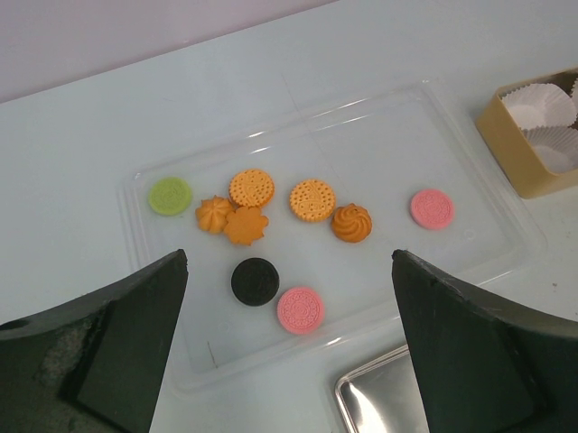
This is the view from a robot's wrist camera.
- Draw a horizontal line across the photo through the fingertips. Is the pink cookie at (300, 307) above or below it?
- below
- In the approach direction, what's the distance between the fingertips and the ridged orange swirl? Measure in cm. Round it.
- approximately 14 centimetres
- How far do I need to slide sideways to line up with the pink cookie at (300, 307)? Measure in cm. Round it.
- 1 centimetre to the right
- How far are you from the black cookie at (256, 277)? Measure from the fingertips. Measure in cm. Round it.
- approximately 19 centimetres
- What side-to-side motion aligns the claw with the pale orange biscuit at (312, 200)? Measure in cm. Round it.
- 2 centimetres to the right
